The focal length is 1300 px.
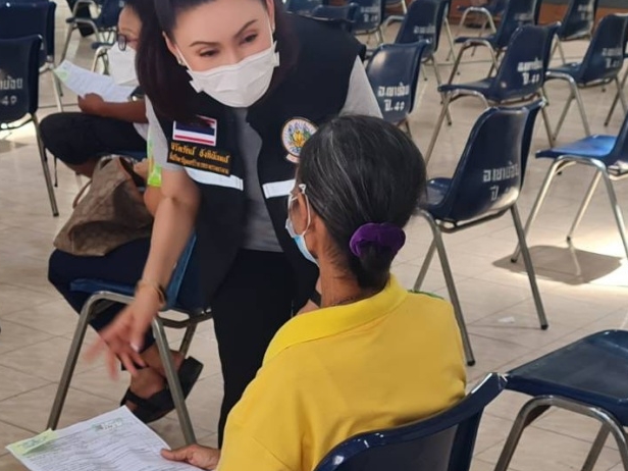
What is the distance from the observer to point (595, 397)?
2558 millimetres

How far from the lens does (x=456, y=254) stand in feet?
17.6

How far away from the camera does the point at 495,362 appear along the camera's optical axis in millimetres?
4113

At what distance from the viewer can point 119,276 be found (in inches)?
127

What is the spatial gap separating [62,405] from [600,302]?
7.09 ft

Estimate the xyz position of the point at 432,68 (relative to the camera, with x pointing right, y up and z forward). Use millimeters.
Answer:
(954, 1339, 10446)

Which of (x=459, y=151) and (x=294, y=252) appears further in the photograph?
(x=459, y=151)

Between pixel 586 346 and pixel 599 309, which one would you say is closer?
pixel 586 346

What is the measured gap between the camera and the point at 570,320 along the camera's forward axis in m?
4.54

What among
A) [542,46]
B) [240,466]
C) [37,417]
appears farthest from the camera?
[542,46]

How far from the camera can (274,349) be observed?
1.69m

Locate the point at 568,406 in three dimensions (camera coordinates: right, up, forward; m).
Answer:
(0.50, -0.33, 2.55)

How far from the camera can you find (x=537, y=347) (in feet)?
14.0

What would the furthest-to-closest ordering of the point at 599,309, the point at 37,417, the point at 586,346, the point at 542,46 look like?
the point at 542,46 > the point at 599,309 > the point at 37,417 > the point at 586,346

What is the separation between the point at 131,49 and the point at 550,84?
6.25m

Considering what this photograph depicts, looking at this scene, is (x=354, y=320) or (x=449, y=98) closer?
(x=354, y=320)

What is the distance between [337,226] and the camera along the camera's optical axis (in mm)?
1740

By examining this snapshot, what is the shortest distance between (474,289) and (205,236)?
242 cm

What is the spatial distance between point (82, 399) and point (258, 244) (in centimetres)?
137

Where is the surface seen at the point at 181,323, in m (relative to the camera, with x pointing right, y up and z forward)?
(-0.32, -0.21, 3.16)

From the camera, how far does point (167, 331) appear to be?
4.42m

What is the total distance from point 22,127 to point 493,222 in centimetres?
327

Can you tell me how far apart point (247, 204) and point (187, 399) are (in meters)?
1.38
